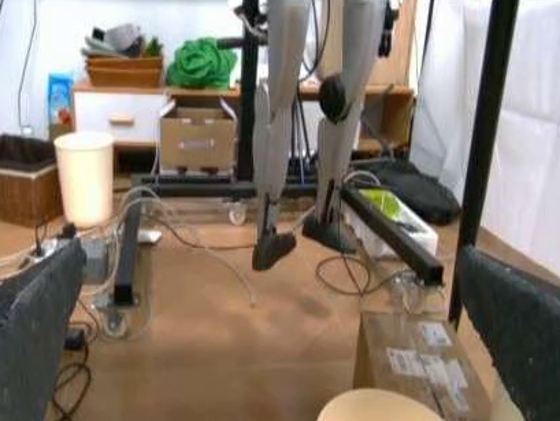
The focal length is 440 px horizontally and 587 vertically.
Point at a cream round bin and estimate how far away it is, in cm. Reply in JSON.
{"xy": [82, 151], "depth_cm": 176.4}
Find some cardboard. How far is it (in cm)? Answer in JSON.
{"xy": [411, 357], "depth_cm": 89.6}
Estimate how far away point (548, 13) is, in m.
1.54
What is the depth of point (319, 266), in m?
1.69
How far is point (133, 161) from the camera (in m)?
2.45
